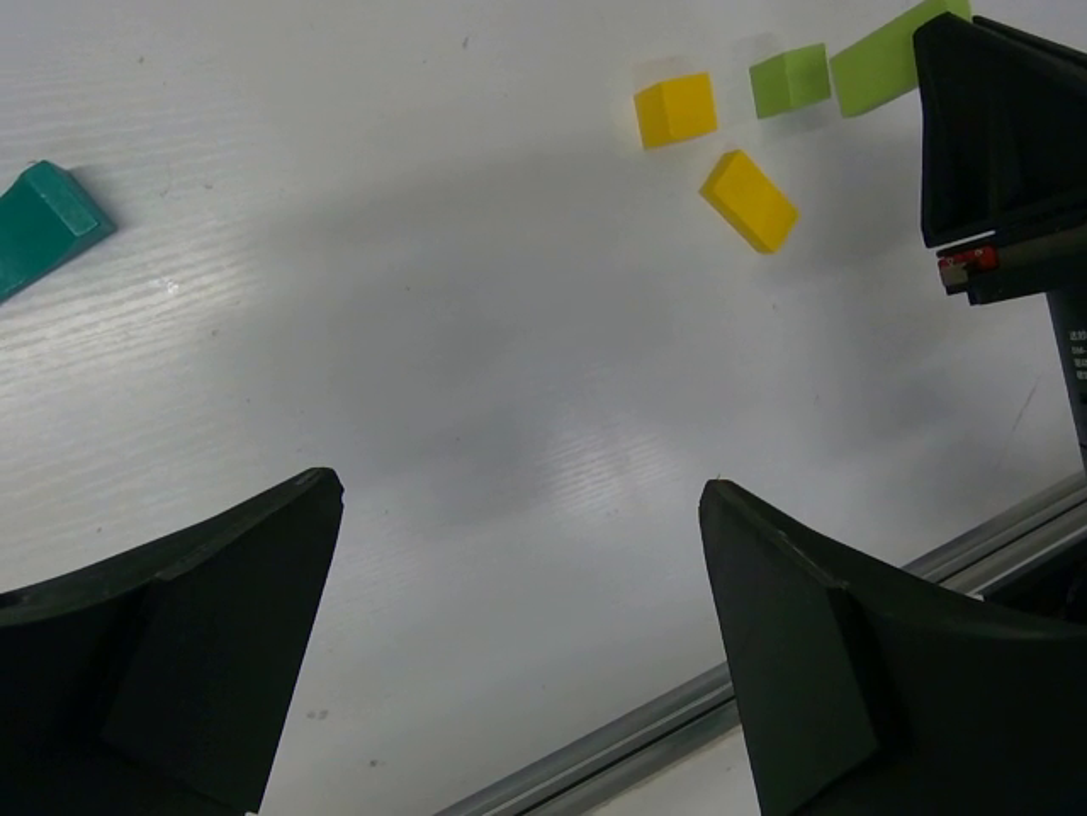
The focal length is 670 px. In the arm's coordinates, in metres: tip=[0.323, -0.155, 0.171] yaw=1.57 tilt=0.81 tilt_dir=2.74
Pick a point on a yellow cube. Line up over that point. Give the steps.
Yellow cube: at (675, 111)
Spot straight below the gripper: (396, 401)
Error right in the image ≈ 0.119 m
Error up in the image ≈ 0.127 m
Image right, in the arm's axes = (cos(yaw), sin(yaw)) = (cos(1.57), sin(1.57)) = (0.001, 1.000)
Image up, in the arm's axes = (-sin(yaw), cos(yaw)) = (-1.000, 0.001)
Move = error right × image right + error up × image up = 0.119 × (0.001, 1.000) + 0.127 × (-1.000, 0.001) = (-0.127, 0.119) m
Goal = tip + move = (0.323, -0.155) + (-0.127, 0.119) = (0.196, -0.036) m
Distance to move = √((-0.127)² + 0.119²) = 0.174 m
Already lined up (within 0.02 m)? 0.174 ≥ 0.02, so no
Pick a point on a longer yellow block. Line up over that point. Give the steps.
Longer yellow block: at (748, 199)
Spot straight below the gripper: (396, 401)
Error right in the image ≈ 0.172 m
Error up in the image ≈ 0.095 m
Image right, in the arm's axes = (cos(yaw), sin(yaw)) = (cos(1.57), sin(1.57)) = (0.001, 1.000)
Image up, in the arm's axes = (-sin(yaw), cos(yaw)) = (-1.000, 0.001)
Move = error right × image right + error up × image up = 0.172 × (0.001, 1.000) + 0.095 × (-1.000, 0.001) = (-0.095, 0.172) m
Goal = tip + move = (0.323, -0.155) + (-0.095, 0.172) = (0.228, 0.017) m
Distance to move = √((-0.095)² + 0.172²) = 0.196 m
Already lined up (within 0.02 m)? 0.196 ≥ 0.02, so no
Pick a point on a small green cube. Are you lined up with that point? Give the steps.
Small green cube: at (790, 80)
Spot straight below the gripper: (396, 401)
Error right in the image ≈ 0.181 m
Error up in the image ≈ 0.147 m
Image right, in the arm's axes = (cos(yaw), sin(yaw)) = (cos(1.57), sin(1.57)) = (0.001, 1.000)
Image up, in the arm's axes = (-sin(yaw), cos(yaw)) = (-1.000, 0.001)
Move = error right × image right + error up × image up = 0.181 × (0.001, 1.000) + 0.147 × (-1.000, 0.001) = (-0.147, 0.181) m
Goal = tip + move = (0.323, -0.155) + (-0.147, 0.181) = (0.176, 0.026) m
Distance to move = √((-0.147)² + 0.181²) = 0.233 m
Lined up (within 0.02 m)? 0.233 ≥ 0.02, so no
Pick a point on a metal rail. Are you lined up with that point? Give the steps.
Metal rail: at (690, 709)
Spot straight below the gripper: (396, 401)
Error right in the image ≈ 0.167 m
Error up in the image ≈ -0.192 m
Image right, in the arm's axes = (cos(yaw), sin(yaw)) = (cos(1.57), sin(1.57)) = (0.001, 1.000)
Image up, in the arm's axes = (-sin(yaw), cos(yaw)) = (-1.000, 0.001)
Move = error right × image right + error up × image up = 0.167 × (0.001, 1.000) + (-0.192) × (-1.000, 0.001) = (0.192, 0.167) m
Goal = tip + move = (0.323, -0.155) + (0.192, 0.167) = (0.515, 0.012) m
Distance to move = √(0.192² + 0.167²) = 0.254 m
Lined up (within 0.02 m)? 0.254 ≥ 0.02, so no
